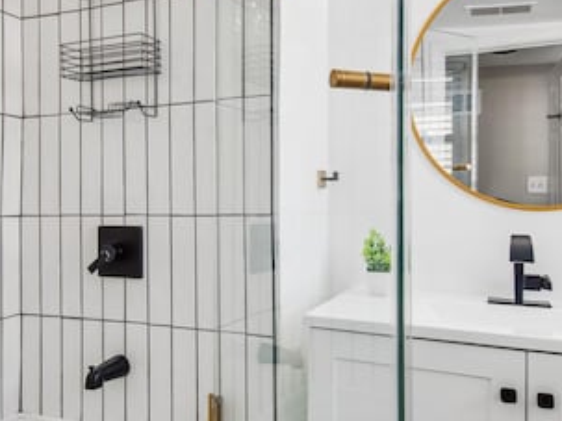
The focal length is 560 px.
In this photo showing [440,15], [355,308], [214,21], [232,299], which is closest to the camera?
[355,308]

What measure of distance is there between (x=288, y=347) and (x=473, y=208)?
3.15ft

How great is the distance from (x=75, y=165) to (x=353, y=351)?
112cm

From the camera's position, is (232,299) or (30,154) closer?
(232,299)

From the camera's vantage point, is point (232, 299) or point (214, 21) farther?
point (214, 21)

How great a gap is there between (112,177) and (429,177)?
91 cm

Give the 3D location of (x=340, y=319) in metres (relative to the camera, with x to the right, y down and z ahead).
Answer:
(0.07, 0.13, 0.69)

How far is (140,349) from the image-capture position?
1.48 metres

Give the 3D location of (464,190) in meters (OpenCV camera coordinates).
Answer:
(0.52, -0.06, 1.63)

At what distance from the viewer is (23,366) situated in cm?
161

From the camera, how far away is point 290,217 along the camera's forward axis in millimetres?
816

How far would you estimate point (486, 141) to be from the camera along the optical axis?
1620mm

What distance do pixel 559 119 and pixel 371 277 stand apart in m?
1.21

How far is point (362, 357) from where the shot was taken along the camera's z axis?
676mm

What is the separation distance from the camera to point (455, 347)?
1.25 metres

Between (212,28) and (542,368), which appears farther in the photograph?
(212,28)

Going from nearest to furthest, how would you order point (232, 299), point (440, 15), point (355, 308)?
1. point (355, 308)
2. point (232, 299)
3. point (440, 15)

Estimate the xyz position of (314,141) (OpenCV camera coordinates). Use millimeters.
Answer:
(42, -91, 738)

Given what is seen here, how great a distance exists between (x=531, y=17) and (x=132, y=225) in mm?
1239

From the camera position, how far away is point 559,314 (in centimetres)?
147

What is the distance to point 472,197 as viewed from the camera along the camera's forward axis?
1.64 m

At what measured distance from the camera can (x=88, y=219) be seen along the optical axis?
152cm

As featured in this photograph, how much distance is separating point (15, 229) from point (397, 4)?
140 cm
